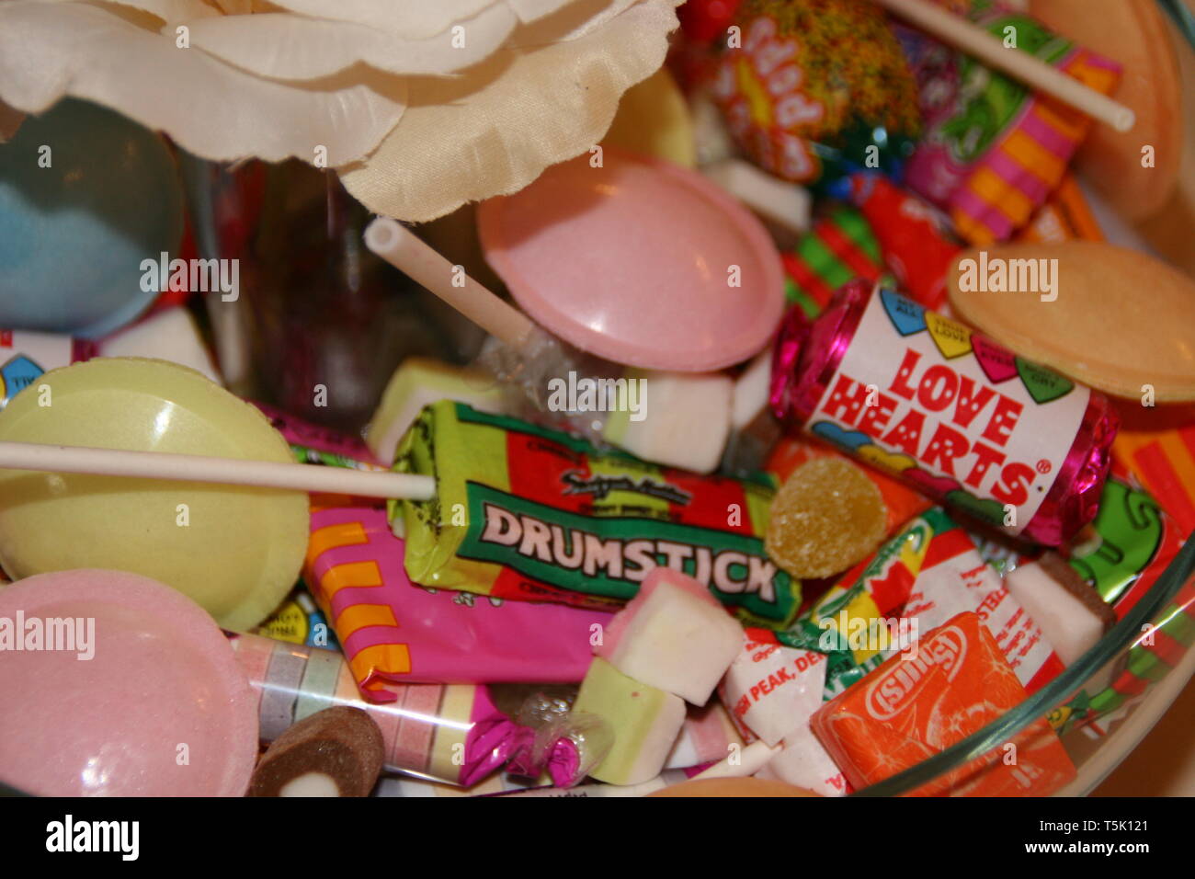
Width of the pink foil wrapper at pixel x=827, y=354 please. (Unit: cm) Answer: About 1.7 cm, judging by the image.
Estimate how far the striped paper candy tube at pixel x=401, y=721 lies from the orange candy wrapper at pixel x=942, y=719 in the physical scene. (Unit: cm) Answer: About 5.4 cm, straight-line.
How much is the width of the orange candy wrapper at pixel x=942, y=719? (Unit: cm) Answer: 2.3 cm wide.
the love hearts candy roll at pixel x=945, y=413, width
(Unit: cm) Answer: Around 1.7 cm, I'd say.
